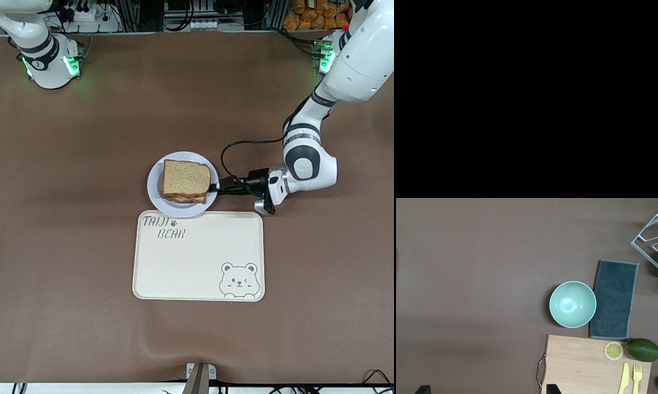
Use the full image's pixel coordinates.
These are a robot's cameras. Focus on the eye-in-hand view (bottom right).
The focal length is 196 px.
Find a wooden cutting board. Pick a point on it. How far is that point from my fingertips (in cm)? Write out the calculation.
Where the fingertips would meet: pixel (489, 387), depth ≈ 16.4 cm
Wooden cutting board: pixel (587, 368), depth ≈ 60.2 cm
Ahead = object depth − fingertip depth = 60.2 − 16.4 = 43.8 cm
Right of the fingertips ≈ 27.4 cm
Down from the fingertips ≈ 10.3 cm
Straight-line distance = √(ahead² + right² + down²) = √(43.8² + 27.4² + 10.3²) = 52.7 cm
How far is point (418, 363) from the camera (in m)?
0.62
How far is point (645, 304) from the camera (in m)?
0.60
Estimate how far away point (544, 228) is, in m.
0.59
